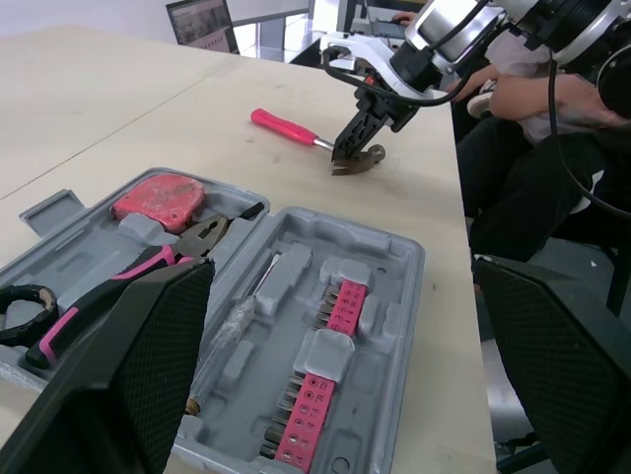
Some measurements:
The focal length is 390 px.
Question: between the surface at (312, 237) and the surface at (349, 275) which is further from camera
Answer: The surface at (312, 237).

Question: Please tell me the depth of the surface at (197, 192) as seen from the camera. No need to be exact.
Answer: 317 millimeters.

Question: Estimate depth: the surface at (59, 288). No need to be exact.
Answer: 241 millimeters.

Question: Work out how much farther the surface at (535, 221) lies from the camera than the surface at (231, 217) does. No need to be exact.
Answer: 519 millimeters.

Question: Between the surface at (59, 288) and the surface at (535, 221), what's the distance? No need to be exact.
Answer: 878 millimeters.

